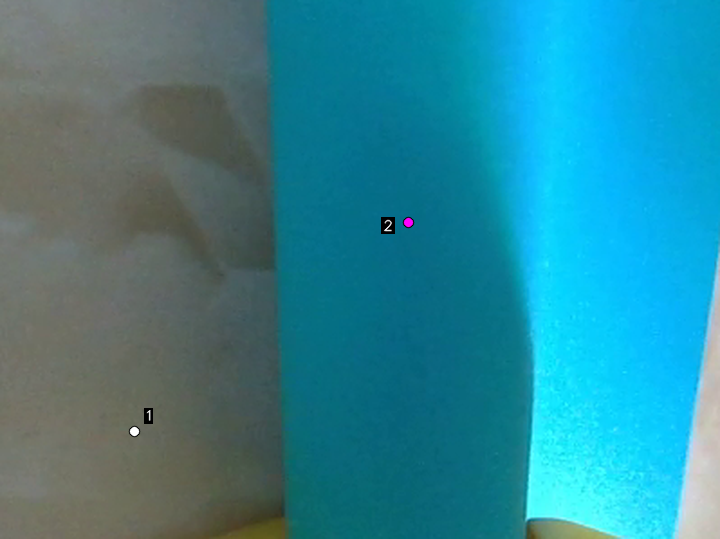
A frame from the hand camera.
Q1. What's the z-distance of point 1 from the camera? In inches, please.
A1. around 3.1 inches

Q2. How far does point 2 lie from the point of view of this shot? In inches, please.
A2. around 2.5 inches

